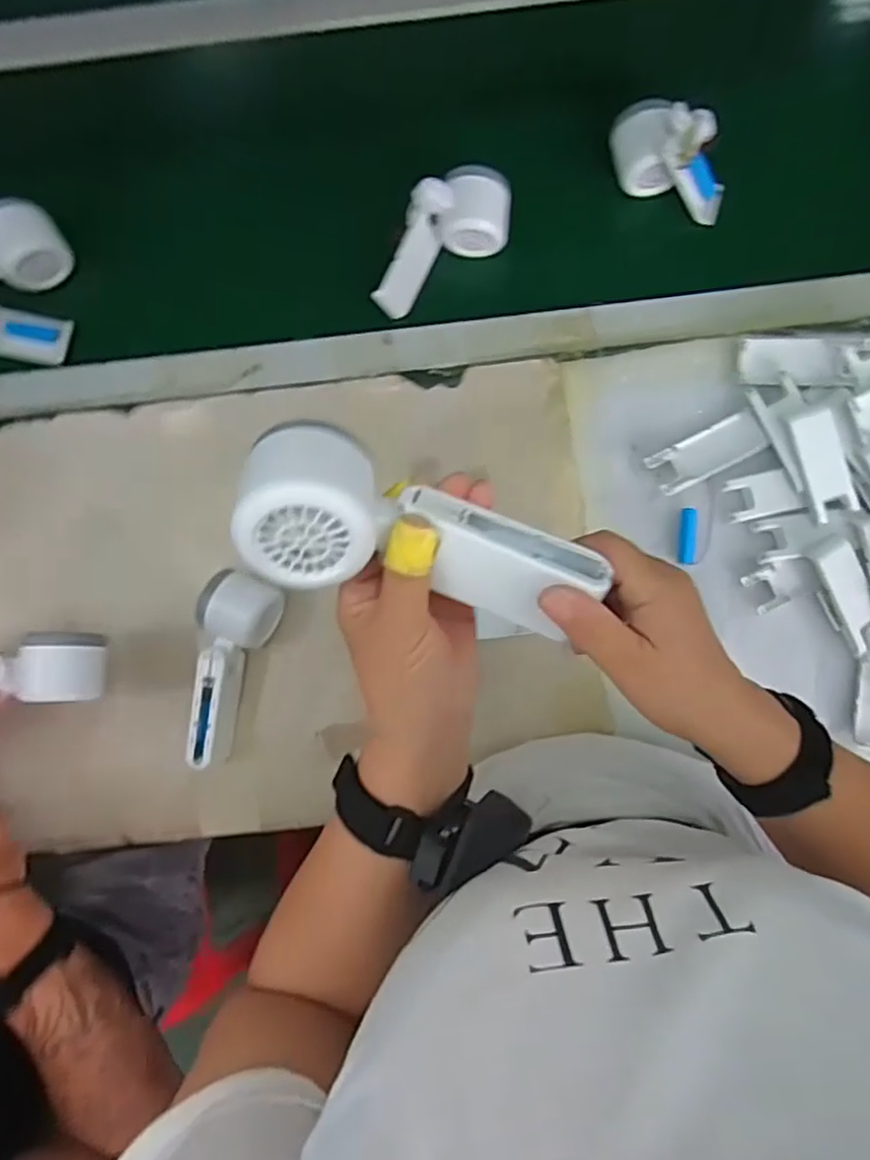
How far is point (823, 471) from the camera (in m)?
0.555
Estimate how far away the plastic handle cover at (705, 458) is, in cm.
59.9
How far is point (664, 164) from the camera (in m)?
0.554
